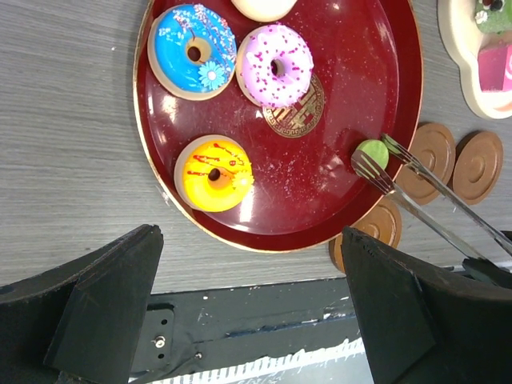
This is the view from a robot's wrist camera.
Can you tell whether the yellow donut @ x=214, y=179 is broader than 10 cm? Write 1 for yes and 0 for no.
0
